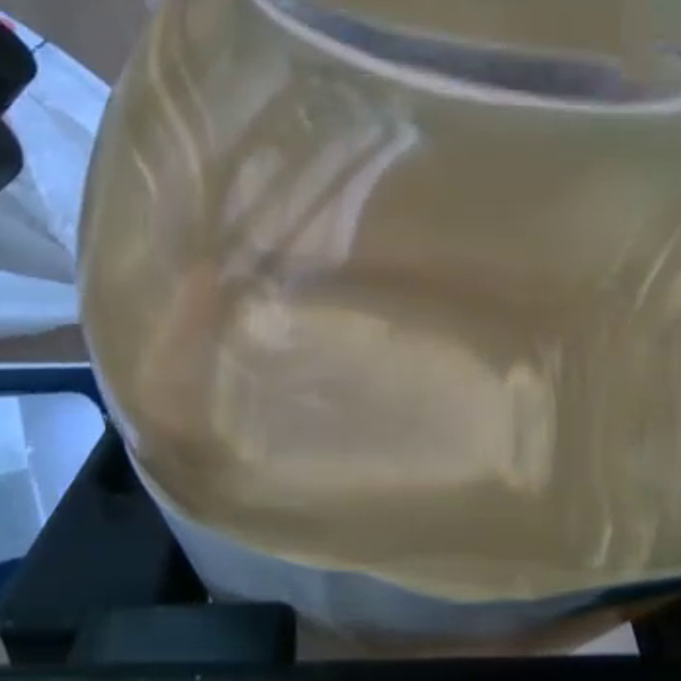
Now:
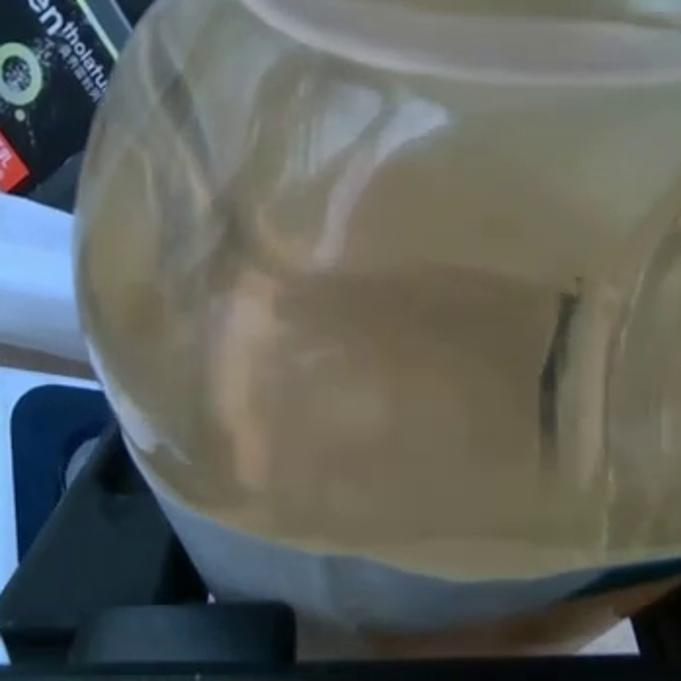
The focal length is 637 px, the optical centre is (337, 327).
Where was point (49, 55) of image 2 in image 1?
out of view
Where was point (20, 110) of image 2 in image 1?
out of view
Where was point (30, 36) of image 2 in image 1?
out of view
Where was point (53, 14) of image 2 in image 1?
out of view
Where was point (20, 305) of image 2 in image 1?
out of view
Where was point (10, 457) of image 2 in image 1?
out of view
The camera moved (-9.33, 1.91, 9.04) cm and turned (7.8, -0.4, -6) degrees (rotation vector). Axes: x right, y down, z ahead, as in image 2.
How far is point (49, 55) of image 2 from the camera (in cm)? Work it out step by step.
Same point in image 1: out of view, so can't triangulate
Depth by eye: about 17.1 cm
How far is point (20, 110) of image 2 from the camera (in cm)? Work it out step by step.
Same point in image 1: out of view, so can't triangulate
Depth by eye: about 17.7 cm
